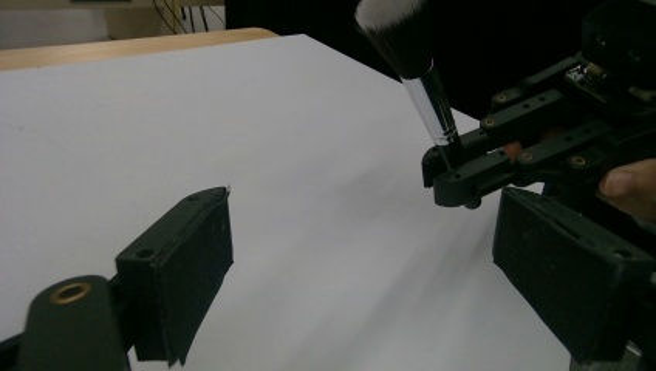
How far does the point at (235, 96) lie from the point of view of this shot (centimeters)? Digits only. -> 37.4
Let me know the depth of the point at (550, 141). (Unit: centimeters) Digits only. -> 17.3
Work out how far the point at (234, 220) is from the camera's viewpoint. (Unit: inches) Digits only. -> 9.4
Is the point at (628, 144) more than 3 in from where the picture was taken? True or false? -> True.
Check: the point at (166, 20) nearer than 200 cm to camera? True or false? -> True.
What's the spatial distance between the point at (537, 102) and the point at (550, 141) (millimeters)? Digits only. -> 32
